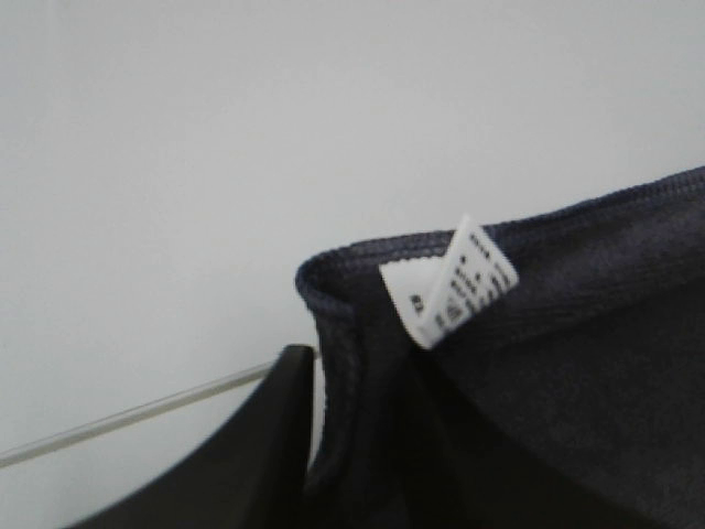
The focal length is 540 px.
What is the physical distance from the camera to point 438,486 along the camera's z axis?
0.077m

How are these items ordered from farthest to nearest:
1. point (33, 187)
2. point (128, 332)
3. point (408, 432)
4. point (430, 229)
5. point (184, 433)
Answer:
point (33, 187)
point (430, 229)
point (128, 332)
point (184, 433)
point (408, 432)

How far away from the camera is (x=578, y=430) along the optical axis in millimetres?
165

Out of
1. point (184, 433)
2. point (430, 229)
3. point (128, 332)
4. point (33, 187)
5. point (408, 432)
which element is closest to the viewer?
point (408, 432)

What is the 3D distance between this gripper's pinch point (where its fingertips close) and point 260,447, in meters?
0.045

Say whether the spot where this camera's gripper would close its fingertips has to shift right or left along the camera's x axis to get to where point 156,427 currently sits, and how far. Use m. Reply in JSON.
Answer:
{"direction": "left", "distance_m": 0.066}

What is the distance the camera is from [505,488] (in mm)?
67

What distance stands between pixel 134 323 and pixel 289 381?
14.6 centimetres

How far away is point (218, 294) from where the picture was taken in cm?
22.9

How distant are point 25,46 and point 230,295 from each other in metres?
0.339

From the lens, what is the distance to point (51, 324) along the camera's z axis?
224 mm

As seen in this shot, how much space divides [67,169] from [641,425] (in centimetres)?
30.0

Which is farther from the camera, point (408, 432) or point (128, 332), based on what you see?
point (128, 332)

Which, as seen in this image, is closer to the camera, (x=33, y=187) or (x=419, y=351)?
(x=419, y=351)

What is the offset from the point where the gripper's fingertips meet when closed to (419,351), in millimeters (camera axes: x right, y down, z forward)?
(14, -9, -9)

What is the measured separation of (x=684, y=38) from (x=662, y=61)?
4.3 cm

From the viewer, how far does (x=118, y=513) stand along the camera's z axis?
6.1 centimetres

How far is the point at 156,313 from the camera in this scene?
22.4 centimetres

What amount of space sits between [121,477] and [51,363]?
0.062 metres

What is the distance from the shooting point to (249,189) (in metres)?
0.283

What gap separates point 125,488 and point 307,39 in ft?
1.105

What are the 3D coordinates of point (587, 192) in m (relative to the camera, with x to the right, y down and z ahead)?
(0.114, -0.023, 0.263)

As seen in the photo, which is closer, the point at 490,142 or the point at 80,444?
the point at 80,444

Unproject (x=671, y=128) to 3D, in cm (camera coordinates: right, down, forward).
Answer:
(17.3, -6.1, 29.6)

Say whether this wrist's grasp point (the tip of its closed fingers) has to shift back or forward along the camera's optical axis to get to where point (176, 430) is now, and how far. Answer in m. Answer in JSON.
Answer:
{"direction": "forward", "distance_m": 0.064}

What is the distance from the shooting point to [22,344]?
0.712 feet

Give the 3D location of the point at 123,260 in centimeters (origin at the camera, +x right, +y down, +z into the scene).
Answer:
(-10.3, 0.9, 25.0)
